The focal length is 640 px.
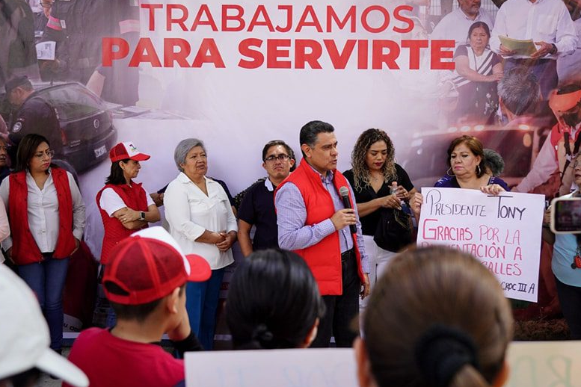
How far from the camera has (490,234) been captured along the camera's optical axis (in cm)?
438

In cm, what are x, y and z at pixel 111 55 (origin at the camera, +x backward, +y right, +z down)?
(-567, -157, -121)

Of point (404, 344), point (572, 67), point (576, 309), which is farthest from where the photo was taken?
point (572, 67)

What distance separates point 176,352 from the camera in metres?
5.71

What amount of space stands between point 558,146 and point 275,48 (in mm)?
2629

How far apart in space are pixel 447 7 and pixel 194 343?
168 inches

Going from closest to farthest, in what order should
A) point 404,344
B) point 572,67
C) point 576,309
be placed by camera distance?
point 404,344 < point 576,309 < point 572,67

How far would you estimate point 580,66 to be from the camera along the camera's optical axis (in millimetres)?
5551

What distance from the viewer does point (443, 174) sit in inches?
225

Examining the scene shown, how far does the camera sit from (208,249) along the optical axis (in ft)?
17.5

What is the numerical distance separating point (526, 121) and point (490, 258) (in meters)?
1.77

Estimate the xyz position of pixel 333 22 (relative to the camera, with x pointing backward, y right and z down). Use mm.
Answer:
(-5620, 374, -1498)

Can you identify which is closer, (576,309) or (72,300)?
(576,309)

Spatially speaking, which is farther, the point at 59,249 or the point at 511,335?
the point at 59,249

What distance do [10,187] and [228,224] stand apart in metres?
1.81

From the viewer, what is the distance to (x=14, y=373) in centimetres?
121

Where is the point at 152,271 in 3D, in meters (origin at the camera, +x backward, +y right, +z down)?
(-1.96, -0.42, 0.24)

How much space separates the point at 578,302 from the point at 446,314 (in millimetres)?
3985

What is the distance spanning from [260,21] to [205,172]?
1416 millimetres

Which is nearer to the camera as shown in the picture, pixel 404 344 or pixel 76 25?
pixel 404 344

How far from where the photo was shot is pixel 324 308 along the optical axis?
2.12 metres

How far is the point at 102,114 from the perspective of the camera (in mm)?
5714

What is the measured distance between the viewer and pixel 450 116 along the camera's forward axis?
564cm
